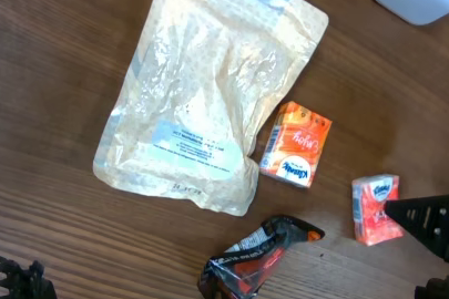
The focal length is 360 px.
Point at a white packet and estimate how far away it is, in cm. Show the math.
Location: (232, 32)
Edges: (132, 60), (271, 112)
Span in the image = √((271 − 132)² + (112 − 60)²) = 148 px
Real span ≈ 13.4 cm
Distance from the camera = focal length × real span / span in the image = 360 × 13.4 / 148 = 32.6 cm
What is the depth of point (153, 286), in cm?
33.5
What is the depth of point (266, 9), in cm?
33.9
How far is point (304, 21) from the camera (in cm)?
34.1
